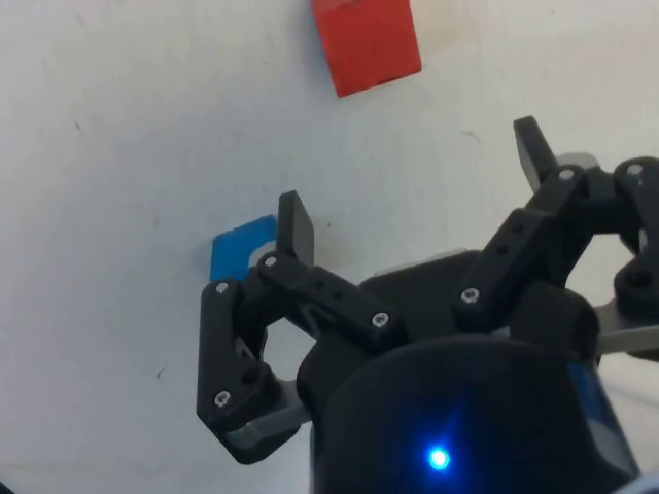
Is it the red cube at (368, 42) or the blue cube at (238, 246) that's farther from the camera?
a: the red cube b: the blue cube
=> b
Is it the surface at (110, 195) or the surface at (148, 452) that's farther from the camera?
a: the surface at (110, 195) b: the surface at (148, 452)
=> b
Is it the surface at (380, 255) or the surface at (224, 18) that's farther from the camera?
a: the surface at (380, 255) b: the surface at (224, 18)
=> a
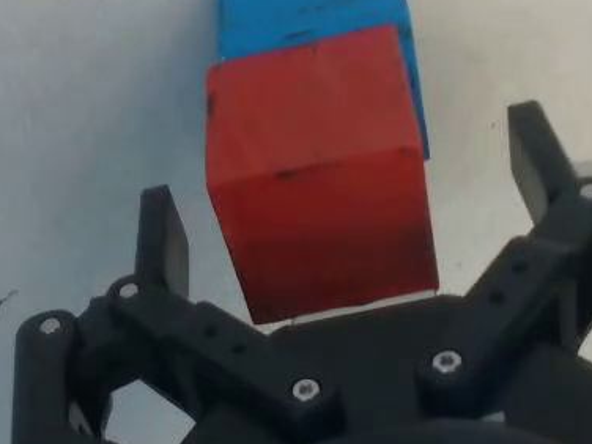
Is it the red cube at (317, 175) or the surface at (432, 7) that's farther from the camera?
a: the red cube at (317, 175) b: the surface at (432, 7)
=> b
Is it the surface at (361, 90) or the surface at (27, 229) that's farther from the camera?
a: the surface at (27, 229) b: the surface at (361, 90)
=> a
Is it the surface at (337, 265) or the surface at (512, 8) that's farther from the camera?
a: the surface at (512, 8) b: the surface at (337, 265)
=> a
